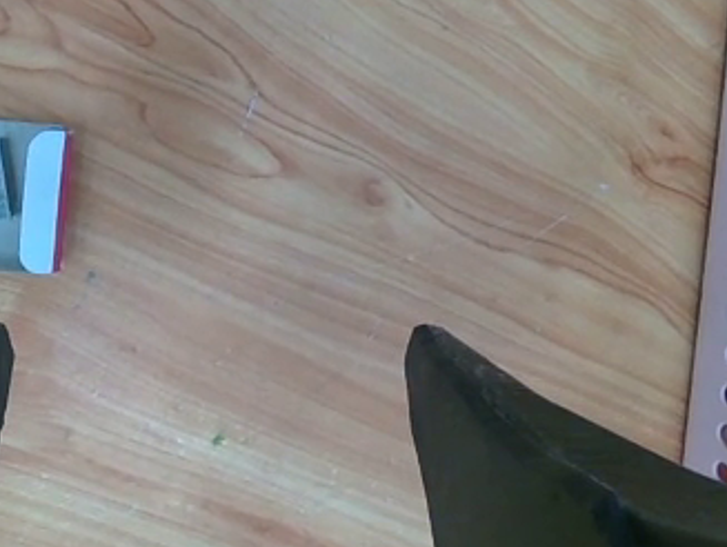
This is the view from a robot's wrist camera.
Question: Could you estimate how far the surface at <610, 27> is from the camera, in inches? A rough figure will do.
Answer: The camera is separated from the surface at <610, 27> by 11in.

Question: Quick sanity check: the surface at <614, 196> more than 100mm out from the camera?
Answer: yes

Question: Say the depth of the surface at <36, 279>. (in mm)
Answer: The surface at <36, 279> sits 229mm from the camera.

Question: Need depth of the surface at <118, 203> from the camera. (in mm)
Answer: In this image, the depth of the surface at <118, 203> is roughly 233mm.

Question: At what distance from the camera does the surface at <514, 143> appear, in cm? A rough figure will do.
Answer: From the viewpoint of this photo, the surface at <514, 143> is 28cm away.

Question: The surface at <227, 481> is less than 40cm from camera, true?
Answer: yes

